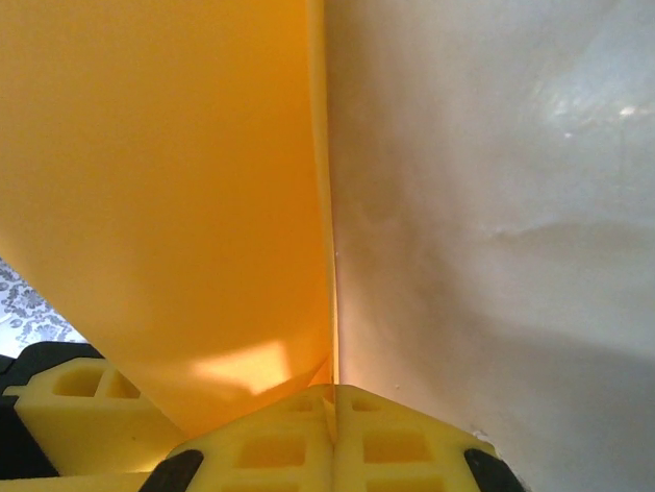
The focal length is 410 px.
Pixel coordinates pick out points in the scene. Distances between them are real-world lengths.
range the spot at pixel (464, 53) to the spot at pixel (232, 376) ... 7.8 centimetres
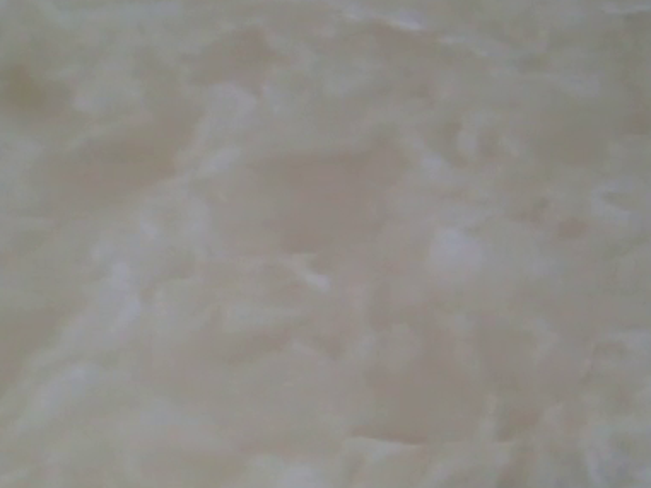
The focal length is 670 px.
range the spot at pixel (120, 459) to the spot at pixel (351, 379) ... 7.4 centimetres
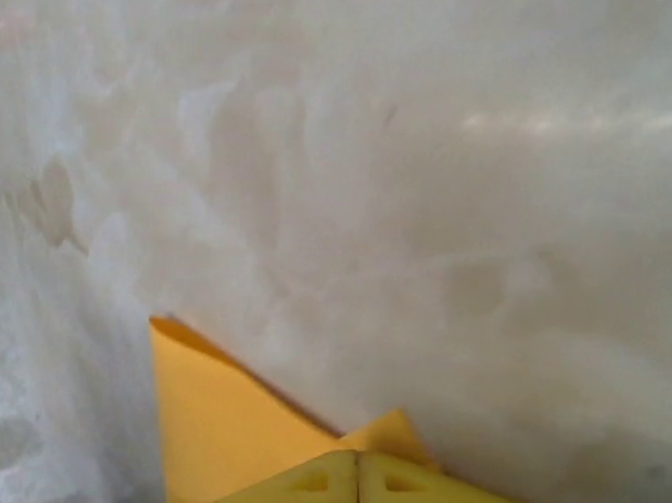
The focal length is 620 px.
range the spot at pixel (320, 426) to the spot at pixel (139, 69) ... 7.9 centimetres
